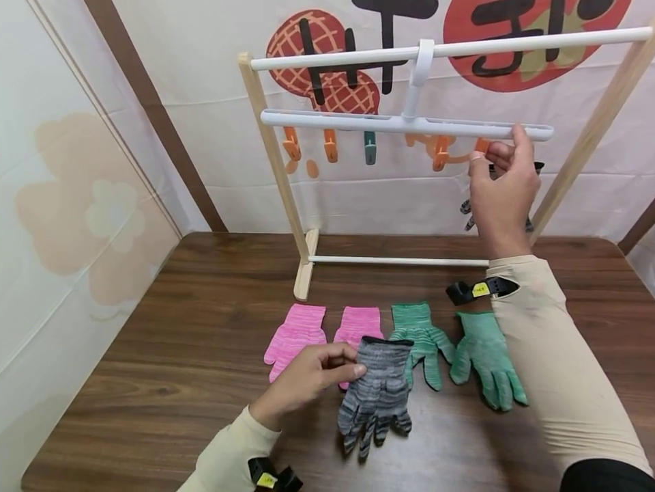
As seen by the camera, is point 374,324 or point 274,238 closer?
point 374,324

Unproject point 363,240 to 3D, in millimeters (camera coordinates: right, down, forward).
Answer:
(85, -15, 766)

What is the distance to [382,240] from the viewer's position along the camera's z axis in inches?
29.78

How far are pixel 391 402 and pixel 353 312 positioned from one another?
21.0 centimetres

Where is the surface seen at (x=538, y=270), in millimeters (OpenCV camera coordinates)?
(224, 29, 349)

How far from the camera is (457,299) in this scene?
0.399 meters

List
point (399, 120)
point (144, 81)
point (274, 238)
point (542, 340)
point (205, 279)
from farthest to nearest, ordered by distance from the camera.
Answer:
1. point (274, 238)
2. point (205, 279)
3. point (144, 81)
4. point (399, 120)
5. point (542, 340)

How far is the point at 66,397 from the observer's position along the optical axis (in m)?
0.549

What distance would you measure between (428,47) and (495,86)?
0.243 m

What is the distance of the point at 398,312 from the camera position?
61.6 cm

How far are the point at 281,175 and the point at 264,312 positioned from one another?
0.303 m

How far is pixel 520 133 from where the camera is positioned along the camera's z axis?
396mm

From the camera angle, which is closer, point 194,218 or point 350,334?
point 350,334

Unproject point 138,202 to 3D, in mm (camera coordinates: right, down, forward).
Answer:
(-407, -105, 702)

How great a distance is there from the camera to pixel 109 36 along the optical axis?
513mm

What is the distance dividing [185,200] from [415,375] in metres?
0.658

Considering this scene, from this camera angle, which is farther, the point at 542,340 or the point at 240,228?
the point at 240,228

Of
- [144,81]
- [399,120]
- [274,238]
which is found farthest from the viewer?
[274,238]

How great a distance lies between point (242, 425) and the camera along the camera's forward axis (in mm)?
365

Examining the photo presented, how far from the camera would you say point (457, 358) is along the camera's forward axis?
0.538m

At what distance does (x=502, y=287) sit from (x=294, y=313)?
15.09 inches

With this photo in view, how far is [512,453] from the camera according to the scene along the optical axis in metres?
0.458

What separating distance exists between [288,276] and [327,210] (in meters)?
0.189
